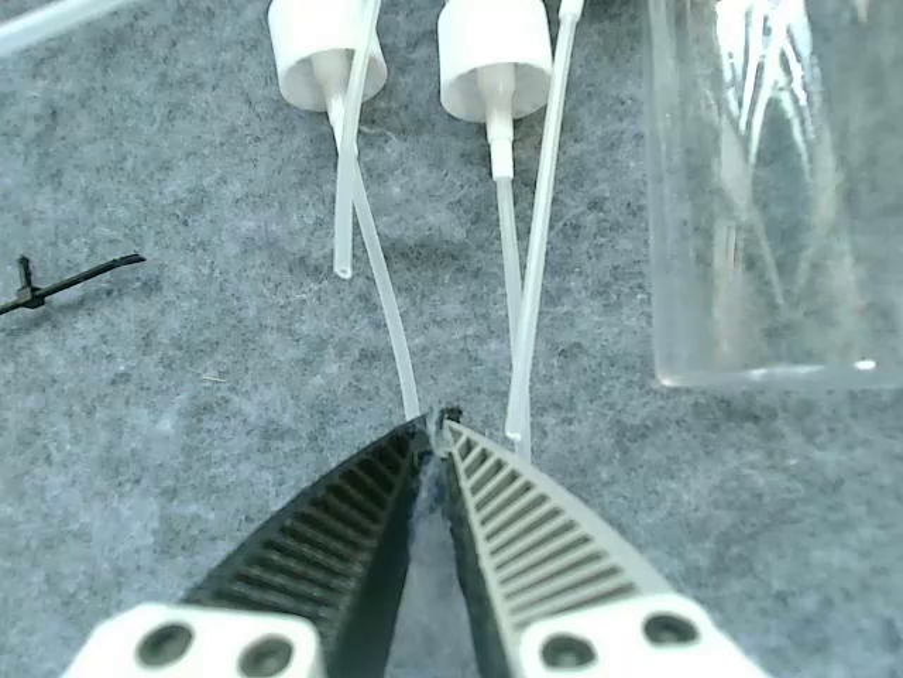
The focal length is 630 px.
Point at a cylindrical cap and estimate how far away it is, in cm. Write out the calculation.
Position in the image: (481, 31)
Endpoints: (440, 61), (550, 61)
Span in pixels = 550 - 440 = 110 px
True span ≈ 2.1 cm
Depth = focal length × true span / span in pixels = 630 × 2.1 / 110 = 12.0 cm
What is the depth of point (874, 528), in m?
0.117
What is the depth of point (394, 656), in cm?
13.8
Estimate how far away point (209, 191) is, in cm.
15.5
